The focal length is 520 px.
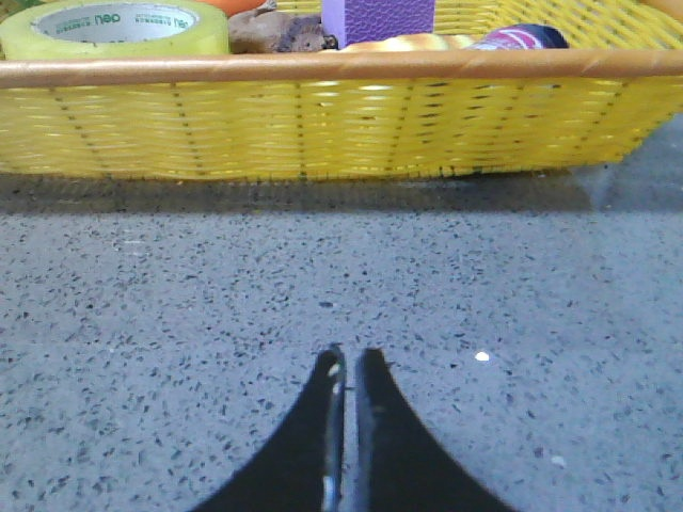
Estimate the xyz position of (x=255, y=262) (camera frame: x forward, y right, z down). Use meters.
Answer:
(0.214, -0.037, 0.007)

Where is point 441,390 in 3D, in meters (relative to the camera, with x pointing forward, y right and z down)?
(0.167, 0.030, 0.047)

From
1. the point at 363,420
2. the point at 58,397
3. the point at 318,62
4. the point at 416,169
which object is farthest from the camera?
the point at 416,169

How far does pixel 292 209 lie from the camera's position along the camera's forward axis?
244 mm

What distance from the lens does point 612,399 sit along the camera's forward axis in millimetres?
166

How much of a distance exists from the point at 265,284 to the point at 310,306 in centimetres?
2.2

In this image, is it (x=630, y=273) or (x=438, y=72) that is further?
(x=630, y=273)

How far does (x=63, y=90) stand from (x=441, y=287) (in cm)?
16.0

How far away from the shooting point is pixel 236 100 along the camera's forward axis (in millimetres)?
201

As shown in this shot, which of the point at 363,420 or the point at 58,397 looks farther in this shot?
the point at 58,397

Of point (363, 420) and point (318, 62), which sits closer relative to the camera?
point (363, 420)

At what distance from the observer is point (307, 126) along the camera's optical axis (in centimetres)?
21.5

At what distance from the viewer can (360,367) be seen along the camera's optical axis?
104 mm

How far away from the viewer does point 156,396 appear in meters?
0.164

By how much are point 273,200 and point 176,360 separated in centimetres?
9.8

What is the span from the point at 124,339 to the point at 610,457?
0.158 metres

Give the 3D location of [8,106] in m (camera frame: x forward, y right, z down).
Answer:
(0.202, -0.130, -0.053)

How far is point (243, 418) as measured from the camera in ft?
0.520

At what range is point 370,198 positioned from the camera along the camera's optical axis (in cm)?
25.2

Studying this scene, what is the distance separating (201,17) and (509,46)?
164 mm

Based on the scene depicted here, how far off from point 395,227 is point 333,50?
0.160m

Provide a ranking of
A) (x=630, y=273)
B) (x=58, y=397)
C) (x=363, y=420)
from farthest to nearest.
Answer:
(x=630, y=273), (x=58, y=397), (x=363, y=420)

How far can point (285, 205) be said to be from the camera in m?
0.246
